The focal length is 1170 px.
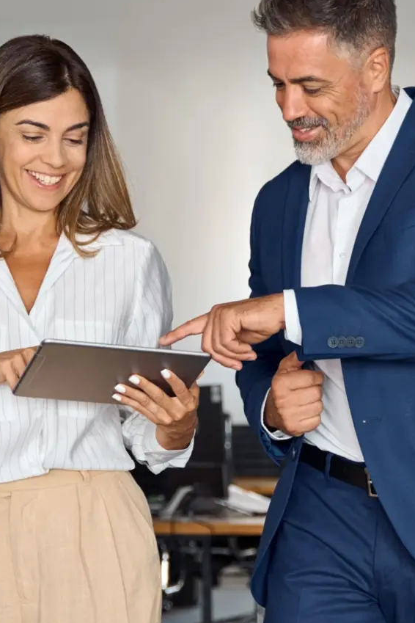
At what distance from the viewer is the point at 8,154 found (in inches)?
91.9

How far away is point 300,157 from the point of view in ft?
7.85

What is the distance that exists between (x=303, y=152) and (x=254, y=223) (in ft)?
1.05

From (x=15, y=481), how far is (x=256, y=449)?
4.71 m

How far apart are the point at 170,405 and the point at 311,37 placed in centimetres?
78

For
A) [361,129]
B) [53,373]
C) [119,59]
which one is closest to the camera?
[53,373]

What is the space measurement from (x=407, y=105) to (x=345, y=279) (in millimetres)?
407

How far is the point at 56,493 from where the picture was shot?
7.04ft

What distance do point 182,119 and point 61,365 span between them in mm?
5603

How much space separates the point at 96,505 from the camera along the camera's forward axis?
2.17 metres

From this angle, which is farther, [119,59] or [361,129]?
[119,59]

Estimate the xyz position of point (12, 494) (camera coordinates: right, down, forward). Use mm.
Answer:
(-354, 332, 2132)

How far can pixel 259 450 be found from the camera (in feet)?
22.3

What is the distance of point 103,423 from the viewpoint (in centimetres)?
228

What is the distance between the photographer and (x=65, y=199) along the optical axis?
2.44 metres

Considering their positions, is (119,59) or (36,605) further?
(119,59)

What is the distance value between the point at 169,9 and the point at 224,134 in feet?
2.91

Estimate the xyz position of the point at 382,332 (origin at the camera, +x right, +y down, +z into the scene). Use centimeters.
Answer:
(31, 4, 208)

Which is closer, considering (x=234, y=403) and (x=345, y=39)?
(x=345, y=39)

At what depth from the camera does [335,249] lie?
2396 mm

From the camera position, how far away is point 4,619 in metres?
2.09

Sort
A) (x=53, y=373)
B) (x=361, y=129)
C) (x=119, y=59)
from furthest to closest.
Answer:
1. (x=119, y=59)
2. (x=361, y=129)
3. (x=53, y=373)

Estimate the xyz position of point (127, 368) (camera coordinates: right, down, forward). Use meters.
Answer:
(-0.14, 0.10, 2.08)
